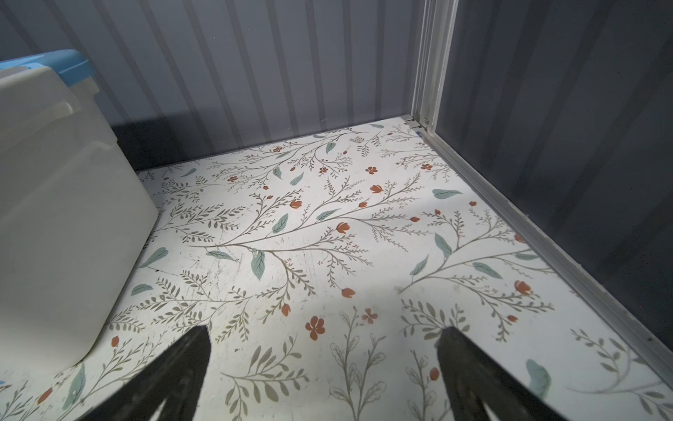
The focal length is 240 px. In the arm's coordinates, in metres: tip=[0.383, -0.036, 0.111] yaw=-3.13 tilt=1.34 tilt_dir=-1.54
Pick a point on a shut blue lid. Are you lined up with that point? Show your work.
Shut blue lid: pixel (69, 65)
Where the gripper would land if it went straight down: (337, 405)
Gap right in the picture ≈ -0.205 m
Gap up in the picture ≈ 0.186 m
Picture right, in the arm's axes = (cos(yaw), sin(yaw)) = (cos(-3.13), sin(-3.13)) = (-1.000, -0.012)
Picture up, in the arm's axes = (-sin(yaw), cos(yaw)) = (0.012, -1.000)
Move = gap right × picture right + gap up × picture up = -0.205 × (-1.000, -0.012) + 0.186 × (0.012, -1.000) = (0.207, -0.184) m
New position = tip + move = (0.383, -0.036) + (0.207, -0.184) = (0.590, -0.220) m
Distance to move = √(0.207² + (-0.184)²) = 0.277 m
Lined up (within 0.02 m)? 0.277 ≥ 0.02, so no
